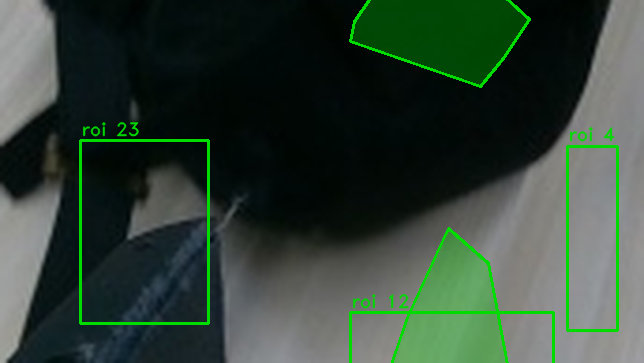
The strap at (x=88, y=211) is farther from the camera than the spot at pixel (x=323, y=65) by 0.05 m.
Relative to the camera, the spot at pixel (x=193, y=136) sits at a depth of 0.21 m.
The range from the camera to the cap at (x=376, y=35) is 0.16 m.
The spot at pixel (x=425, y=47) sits 0.17 m from the camera.
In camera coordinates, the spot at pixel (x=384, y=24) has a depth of 0.16 m.
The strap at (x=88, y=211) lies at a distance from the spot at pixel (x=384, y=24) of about 0.10 m.
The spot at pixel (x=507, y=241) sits 0.24 m from the camera.
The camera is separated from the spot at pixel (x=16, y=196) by 0.27 m.
